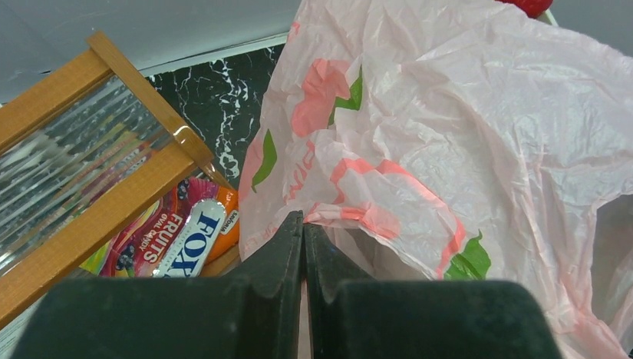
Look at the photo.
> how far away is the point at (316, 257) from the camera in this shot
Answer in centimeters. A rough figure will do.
9 cm
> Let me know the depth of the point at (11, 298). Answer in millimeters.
165 mm
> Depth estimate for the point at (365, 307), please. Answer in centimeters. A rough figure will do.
3 cm
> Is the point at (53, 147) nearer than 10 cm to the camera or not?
No
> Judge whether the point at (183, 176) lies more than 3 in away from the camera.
Yes
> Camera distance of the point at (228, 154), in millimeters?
498 mm
